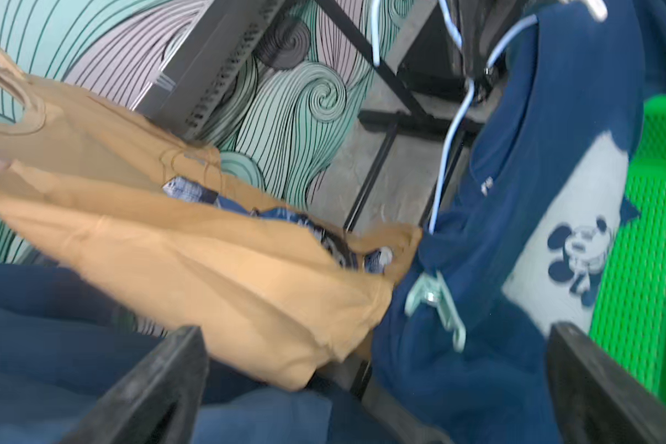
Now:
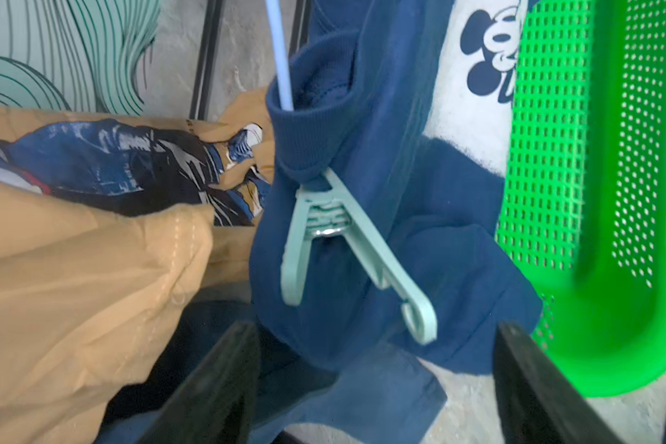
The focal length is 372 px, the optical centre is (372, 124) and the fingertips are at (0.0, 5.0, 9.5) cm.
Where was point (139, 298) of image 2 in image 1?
[356, 311]
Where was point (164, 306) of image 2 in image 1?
[364, 322]
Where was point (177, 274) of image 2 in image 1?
[374, 308]
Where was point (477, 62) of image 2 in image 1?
[558, 259]
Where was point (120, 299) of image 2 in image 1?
[349, 307]
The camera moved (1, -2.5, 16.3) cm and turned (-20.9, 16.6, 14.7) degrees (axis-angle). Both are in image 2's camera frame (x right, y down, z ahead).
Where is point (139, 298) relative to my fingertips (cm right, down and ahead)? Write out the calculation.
Same point in image 1: (356, 311)
Lens distortion: small
With the camera's turn undone = (356, 311) rotated by (20.9, -16.6, -14.7) degrees = (281, 178)
Shift in x = 281 − 139 = 142 px
Pixels from centre = 281 − 372 = -91 px
Depth = (focal length × move right − pixels from centre × move ahead) / shift = (372 × 1 − (-91) × 16.3) / 142 = (372 − (-1483.3)) / 142 = 1855.3 / 142 = 13.1 cm
Right of the camera ≈ -8.2 cm
Down from the camera ≈ 5.7 cm
From the fingertips = (right, down, depth) − fingertips = (-8.2, 5.7, 13.1) − (0.0, 5.0, 9.5) = (-8.2, 0.7, 3.6) cm
Between the fingers? no
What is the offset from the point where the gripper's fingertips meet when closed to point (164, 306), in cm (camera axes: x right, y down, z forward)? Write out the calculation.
Same point in image 1: (364, 322)
Lens distortion: small
With the camera's turn undone = (364, 322) rotated by (20.9, -16.6, -14.7) degrees = (291, 184)
Shift in x = 291 − 164 = 127 px
Pixels from centre = 291 − 372 = -81 px
Depth = (focal length × move right − pixels from centre × move ahead) / shift = (372 × 1 − (-81) × 16.3) / 127 = (372 − (-1320.3)) / 127 = 1692.3 / 127 = 13.3 cm
Right of the camera ≈ -7.4 cm
Down from the camera ≈ 6.1 cm
From the fingertips = (right, down, depth) − fingertips = (-7.4, 6.1, 13.3) − (0.0, 5.0, 9.5) = (-7.4, 1.1, 3.8) cm
Between the fingers? no
